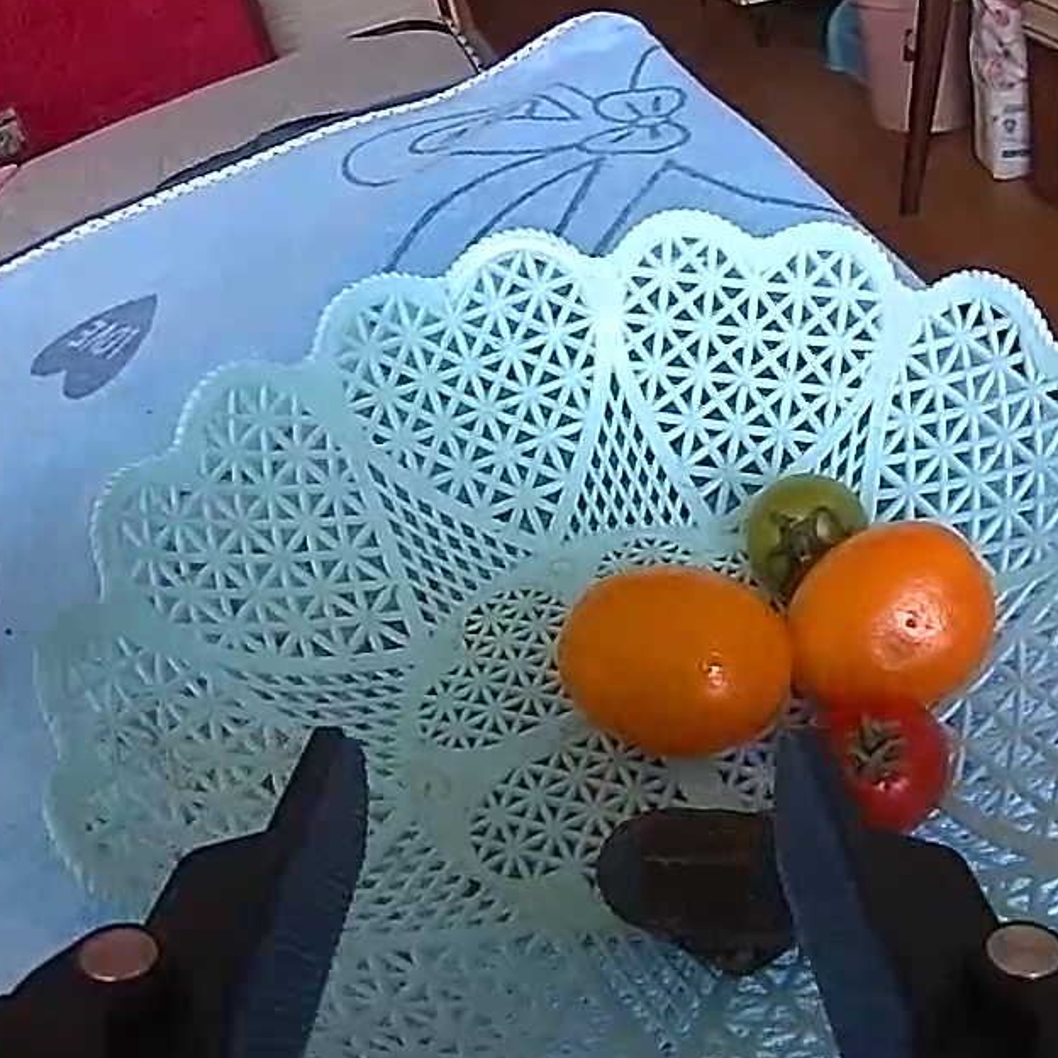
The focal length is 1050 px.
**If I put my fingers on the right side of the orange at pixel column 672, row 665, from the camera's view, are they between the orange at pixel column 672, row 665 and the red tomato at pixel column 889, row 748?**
Yes

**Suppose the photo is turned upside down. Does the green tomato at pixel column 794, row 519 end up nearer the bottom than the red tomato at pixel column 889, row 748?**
Yes

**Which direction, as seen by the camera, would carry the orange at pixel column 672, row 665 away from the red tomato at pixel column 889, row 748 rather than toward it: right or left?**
Left

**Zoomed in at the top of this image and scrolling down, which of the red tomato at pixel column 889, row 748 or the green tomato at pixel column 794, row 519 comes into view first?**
The green tomato

